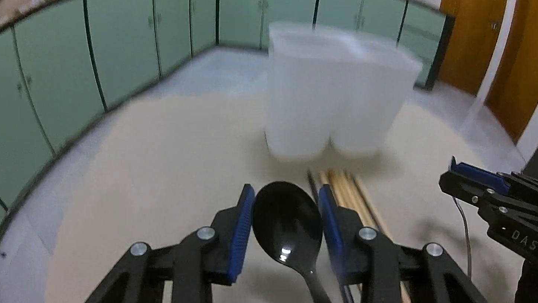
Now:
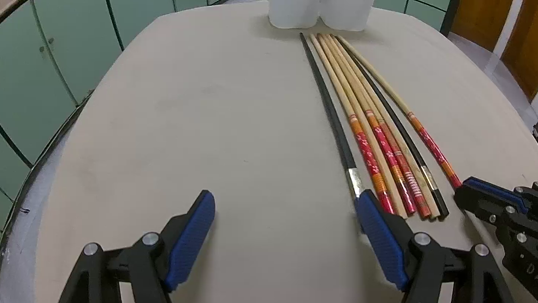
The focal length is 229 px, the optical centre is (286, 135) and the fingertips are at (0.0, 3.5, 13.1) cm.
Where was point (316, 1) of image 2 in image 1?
[328, 124]
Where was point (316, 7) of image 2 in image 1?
[328, 130]
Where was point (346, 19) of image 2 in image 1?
[362, 144]
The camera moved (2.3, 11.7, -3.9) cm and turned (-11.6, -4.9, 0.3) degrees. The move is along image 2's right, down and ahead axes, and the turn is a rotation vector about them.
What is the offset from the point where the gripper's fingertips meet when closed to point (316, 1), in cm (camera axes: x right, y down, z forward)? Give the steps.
Same point in image 1: (328, 124)
Lens distortion: too large to triangulate
Depth ≈ 25.4 cm
Right of the camera ≈ 3.8 cm
Down from the camera ≈ -17.2 cm
Offset = (right, down, depth) - fingertips = (3.8, -17.2, 25.4) - (0.0, 3.5, 13.1) = (3.8, -20.7, 12.3) cm
Between the fingers? no
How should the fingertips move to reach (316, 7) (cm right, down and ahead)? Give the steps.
Same point in image 1: (328, 130)
Lens distortion: too large to triangulate
Depth ≈ 26.5 cm
Right of the camera ≈ 4.0 cm
Down from the camera ≈ -16.8 cm
Offset = (right, down, depth) - fingertips = (4.0, -16.8, 26.5) - (0.0, 3.5, 13.1) = (4.0, -20.3, 13.4) cm
Between the fingers? no
